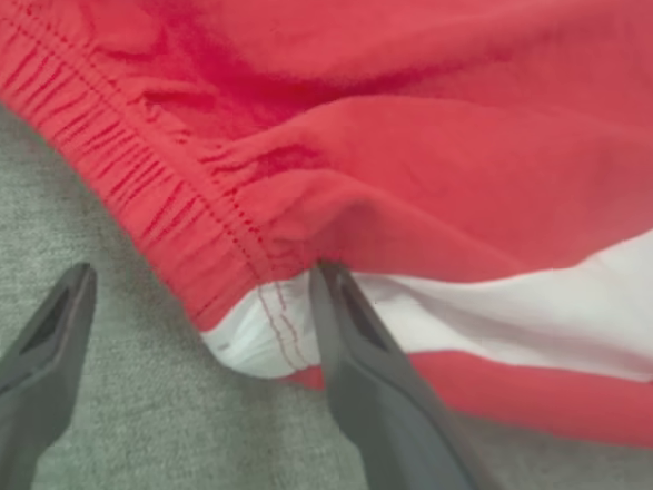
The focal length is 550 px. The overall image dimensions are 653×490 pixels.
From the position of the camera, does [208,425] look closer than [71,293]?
No

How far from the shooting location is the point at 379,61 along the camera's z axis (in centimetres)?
14.5

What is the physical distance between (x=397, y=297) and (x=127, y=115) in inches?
2.61

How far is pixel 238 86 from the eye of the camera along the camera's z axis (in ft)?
0.431

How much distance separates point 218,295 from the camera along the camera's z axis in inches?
4.02

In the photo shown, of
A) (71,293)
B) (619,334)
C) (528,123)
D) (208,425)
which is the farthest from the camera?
(528,123)

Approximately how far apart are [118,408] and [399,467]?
60 mm

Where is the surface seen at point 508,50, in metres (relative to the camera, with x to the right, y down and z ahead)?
(0.049, -0.053, 0.164)

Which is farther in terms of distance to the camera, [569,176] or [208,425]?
[569,176]

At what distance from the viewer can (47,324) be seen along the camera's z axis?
8.2 cm

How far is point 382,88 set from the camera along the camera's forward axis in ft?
0.488

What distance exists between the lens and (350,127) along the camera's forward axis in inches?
5.05

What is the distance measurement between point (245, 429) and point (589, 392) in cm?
7.2

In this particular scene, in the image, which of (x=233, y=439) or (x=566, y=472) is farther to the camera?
(x=566, y=472)

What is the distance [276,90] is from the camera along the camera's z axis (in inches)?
5.33

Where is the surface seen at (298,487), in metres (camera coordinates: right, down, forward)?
(-0.006, 0.051, 0.114)

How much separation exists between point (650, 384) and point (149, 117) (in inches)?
4.86

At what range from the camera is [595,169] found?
0.520ft

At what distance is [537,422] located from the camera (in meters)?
0.121

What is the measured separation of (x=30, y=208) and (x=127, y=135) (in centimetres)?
3.3

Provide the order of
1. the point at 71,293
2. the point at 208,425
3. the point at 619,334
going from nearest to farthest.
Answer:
the point at 71,293, the point at 208,425, the point at 619,334

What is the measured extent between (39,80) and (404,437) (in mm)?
95

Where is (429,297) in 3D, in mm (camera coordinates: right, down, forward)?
(21, 11, 118)
